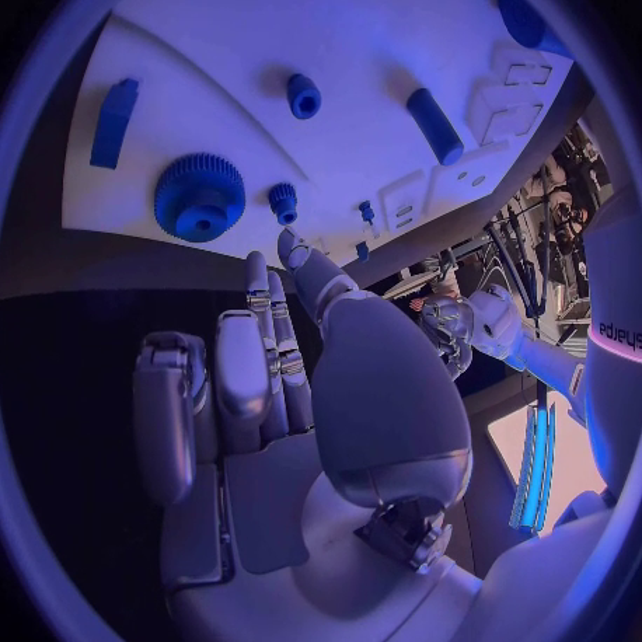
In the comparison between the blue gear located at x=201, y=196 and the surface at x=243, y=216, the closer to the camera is the blue gear located at x=201, y=196.
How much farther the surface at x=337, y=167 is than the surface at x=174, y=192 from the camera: 46 millimeters.
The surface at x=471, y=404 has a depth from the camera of 2317 millimeters.
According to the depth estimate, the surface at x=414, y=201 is 201 millimeters from the camera.
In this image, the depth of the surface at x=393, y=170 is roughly 142 millimeters.
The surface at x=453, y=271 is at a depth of 1289 millimeters.
